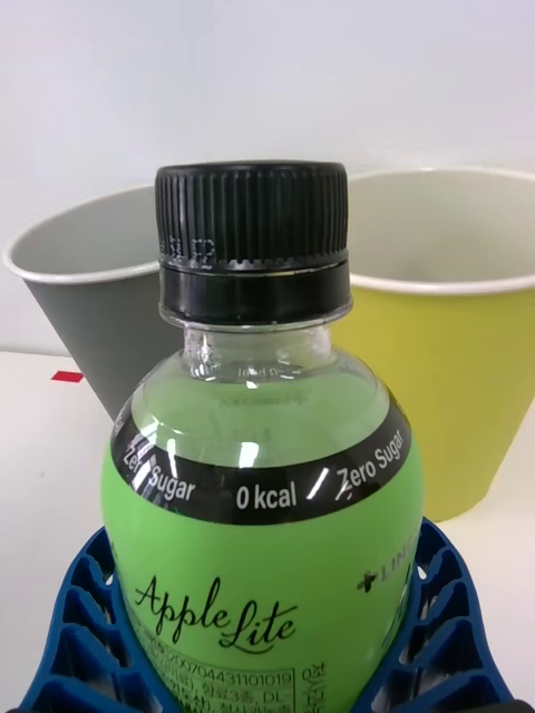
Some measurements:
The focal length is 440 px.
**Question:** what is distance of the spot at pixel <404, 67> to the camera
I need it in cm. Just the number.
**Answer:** 31.4

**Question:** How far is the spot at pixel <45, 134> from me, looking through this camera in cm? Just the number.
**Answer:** 41.8

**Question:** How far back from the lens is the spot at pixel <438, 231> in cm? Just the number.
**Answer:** 35.1

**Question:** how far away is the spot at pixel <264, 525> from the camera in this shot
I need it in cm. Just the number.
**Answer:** 6.9

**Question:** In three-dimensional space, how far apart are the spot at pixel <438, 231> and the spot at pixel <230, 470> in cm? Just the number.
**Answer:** 33.8

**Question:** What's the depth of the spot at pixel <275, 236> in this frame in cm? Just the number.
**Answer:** 7.0

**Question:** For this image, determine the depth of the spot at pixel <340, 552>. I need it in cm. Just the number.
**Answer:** 7.2

